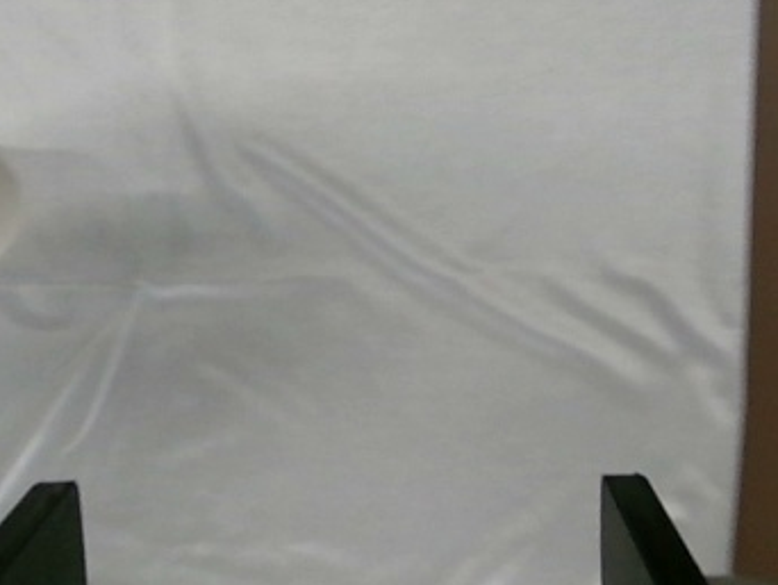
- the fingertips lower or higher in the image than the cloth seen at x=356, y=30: lower
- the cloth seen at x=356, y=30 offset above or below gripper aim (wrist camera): 10.0 centimeters up
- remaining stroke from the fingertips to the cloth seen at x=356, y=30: 37.5 centimeters
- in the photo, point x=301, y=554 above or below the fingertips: below
